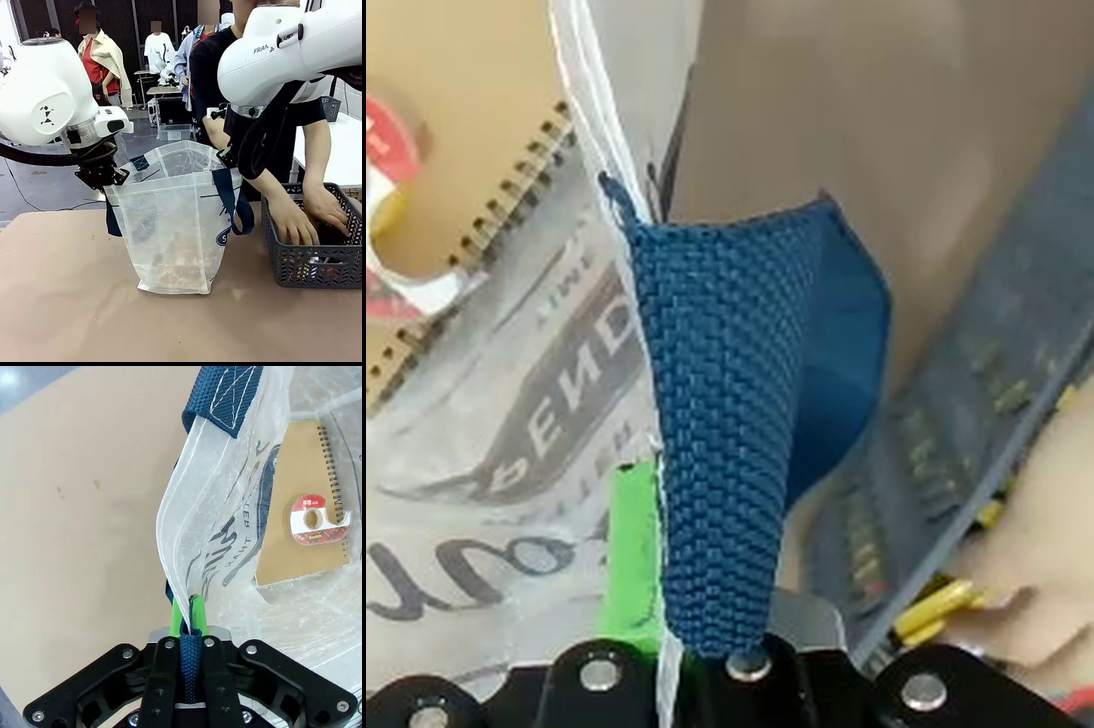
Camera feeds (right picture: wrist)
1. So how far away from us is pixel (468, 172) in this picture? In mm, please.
329
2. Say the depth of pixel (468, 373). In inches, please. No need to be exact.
15
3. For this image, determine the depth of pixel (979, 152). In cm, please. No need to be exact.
36
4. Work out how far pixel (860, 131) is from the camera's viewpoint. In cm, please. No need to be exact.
36
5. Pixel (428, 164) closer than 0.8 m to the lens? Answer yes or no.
yes
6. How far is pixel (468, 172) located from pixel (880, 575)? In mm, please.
181
